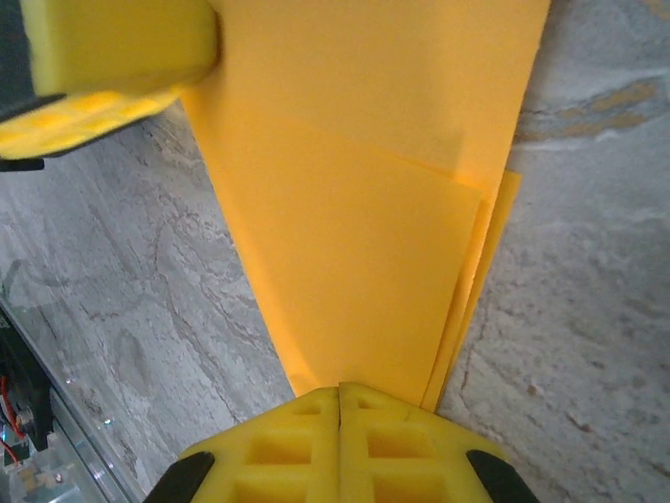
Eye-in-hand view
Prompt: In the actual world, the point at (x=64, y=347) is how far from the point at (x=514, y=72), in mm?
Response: 276

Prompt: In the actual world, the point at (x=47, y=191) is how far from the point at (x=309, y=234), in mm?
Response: 188

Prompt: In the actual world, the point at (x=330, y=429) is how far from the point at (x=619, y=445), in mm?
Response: 45

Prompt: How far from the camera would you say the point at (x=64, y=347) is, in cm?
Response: 24.2

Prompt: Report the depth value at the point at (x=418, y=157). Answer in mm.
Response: 70

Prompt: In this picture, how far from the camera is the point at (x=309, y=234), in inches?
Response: 3.6

